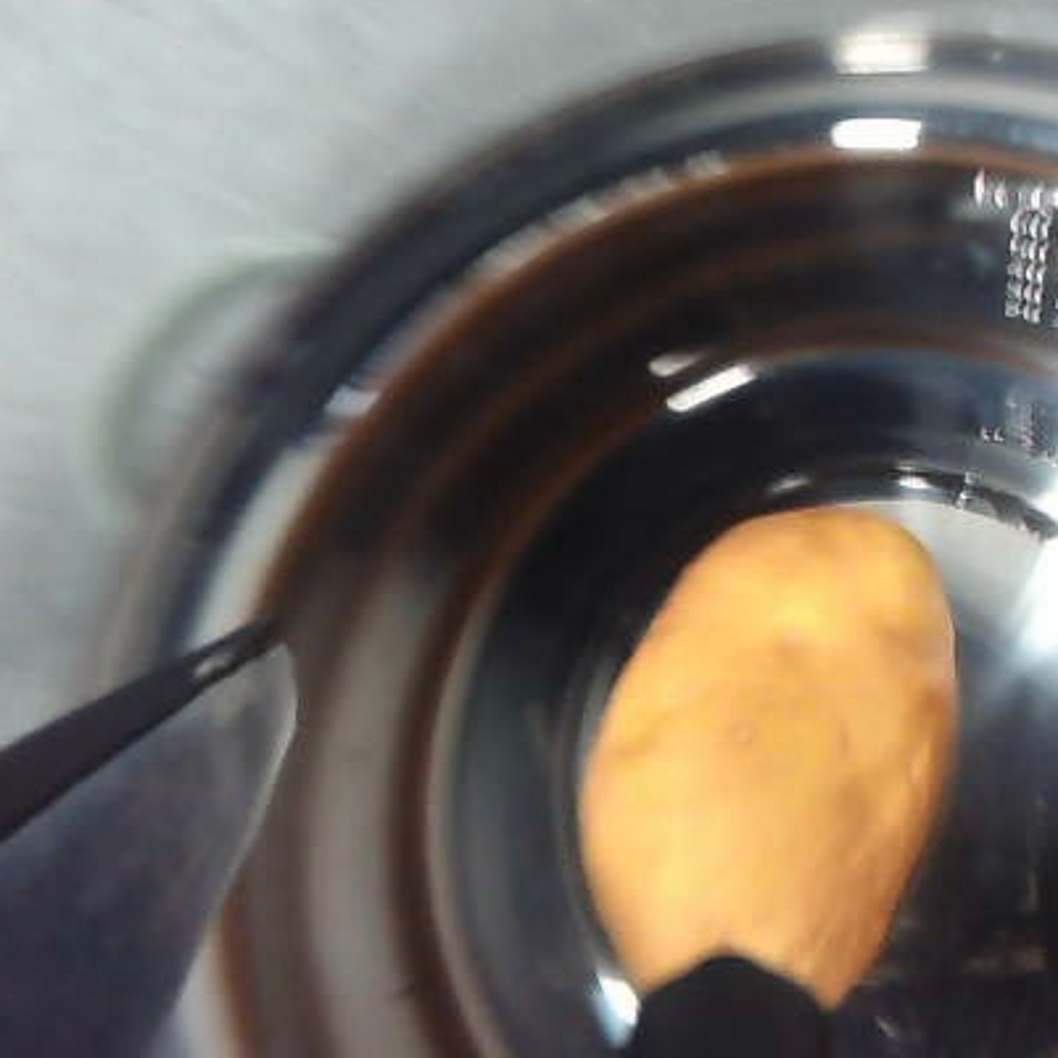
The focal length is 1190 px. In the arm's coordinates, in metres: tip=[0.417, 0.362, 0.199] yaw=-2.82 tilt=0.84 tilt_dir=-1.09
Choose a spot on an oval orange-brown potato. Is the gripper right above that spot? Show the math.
Oval orange-brown potato: pixel (774, 747)
Spot straight below the gripper: (777, 760)
Error right in the picture ≈ 0.000 m
Error up in the picture ≈ 0.002 m
Picture right, in the arm's axes = (cos(yaw), sin(yaw)) = (cos(-2.82), sin(-2.82)) = (-0.949, -0.316)
Picture up, in the arm's axes = (-sin(yaw), cos(yaw)) = (0.316, -0.949)
Move = error right × picture right + error up × picture up = 0.000 × (-0.949, -0.316) + 0.002 × (0.316, -0.949) = (0.001, -0.002) m
Target = tip + move = (0.417, 0.362) + (0.001, -0.002) = (0.418, 0.360) m
Distance to move = √(0.001² + (-0.002)²) = 0.002 m
Lined up (within 0.02 m)? 0.002 < 0.02, so yes
